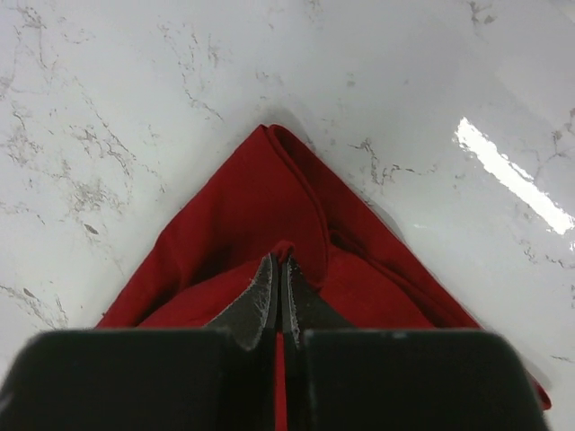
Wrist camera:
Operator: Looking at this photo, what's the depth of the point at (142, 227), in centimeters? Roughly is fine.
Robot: 25 centimeters
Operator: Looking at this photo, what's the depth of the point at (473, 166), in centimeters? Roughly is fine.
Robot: 16 centimeters
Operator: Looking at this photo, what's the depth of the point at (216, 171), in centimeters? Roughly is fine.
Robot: 20 centimeters
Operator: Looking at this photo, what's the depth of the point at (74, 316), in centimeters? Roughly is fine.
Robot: 32 centimeters
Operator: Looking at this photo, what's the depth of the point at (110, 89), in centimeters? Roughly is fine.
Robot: 22 centimeters
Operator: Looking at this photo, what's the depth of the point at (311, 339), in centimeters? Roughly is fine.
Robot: 3 centimeters
